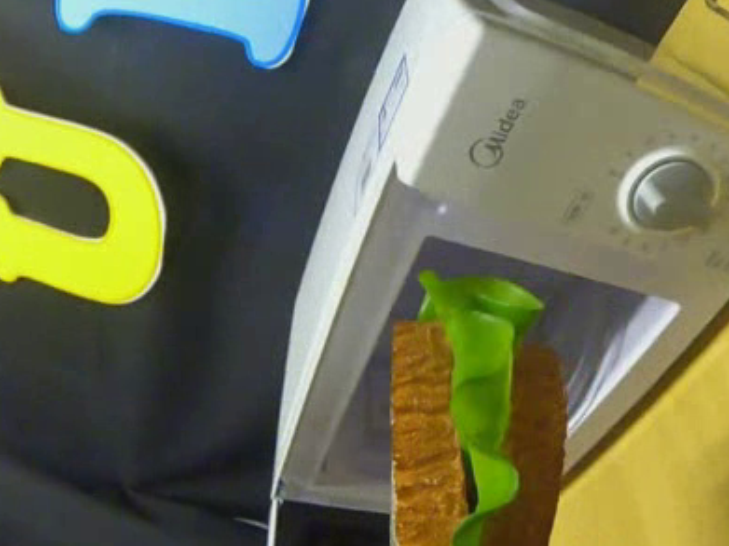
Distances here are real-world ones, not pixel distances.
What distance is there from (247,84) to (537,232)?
40.1cm

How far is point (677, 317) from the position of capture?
33.4cm

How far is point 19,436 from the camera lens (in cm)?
80.5

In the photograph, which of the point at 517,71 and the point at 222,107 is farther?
the point at 222,107

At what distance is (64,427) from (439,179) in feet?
2.67

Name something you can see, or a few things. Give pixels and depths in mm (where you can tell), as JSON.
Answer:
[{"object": "open microwave", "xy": [560, 187], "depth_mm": 235}, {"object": "sandwich", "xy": [468, 464]}]

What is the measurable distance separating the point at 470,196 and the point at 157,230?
522 millimetres

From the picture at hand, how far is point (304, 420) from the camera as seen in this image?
38.2 centimetres

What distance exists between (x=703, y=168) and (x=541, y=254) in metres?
0.11

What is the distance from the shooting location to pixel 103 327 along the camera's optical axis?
777 mm

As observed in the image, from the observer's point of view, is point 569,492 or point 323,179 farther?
point 323,179

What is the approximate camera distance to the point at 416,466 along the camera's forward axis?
0.13 m

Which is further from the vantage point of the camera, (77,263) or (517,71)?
(77,263)

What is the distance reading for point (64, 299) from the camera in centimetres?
76.8

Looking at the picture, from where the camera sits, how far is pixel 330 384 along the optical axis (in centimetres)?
35.6

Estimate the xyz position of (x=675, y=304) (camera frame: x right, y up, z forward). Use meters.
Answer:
(0.190, -0.020, 0.331)

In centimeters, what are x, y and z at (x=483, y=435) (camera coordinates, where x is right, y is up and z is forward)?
(2.5, -3.9, 12.0)

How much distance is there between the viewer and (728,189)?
0.23m
